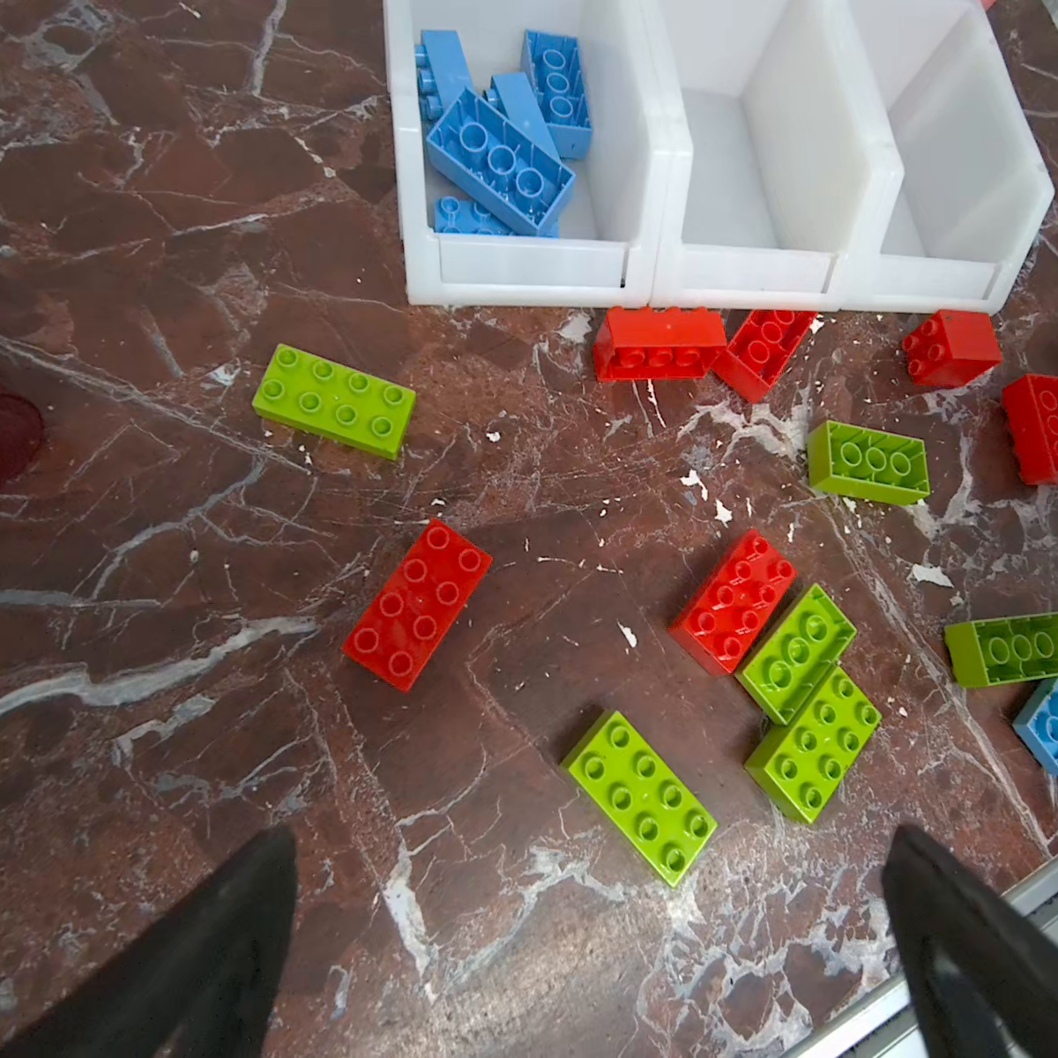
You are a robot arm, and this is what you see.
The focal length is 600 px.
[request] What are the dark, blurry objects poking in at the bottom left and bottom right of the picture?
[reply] Gripper fingers
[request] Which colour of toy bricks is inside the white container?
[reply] Blue
[request] Which is at less depth: the containers at pixel (716, 275) or the red lego at pixel (419, 603)?
[reply] red lego
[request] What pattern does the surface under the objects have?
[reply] It has a reddish-brown marbled pattern with pale, branching veins.
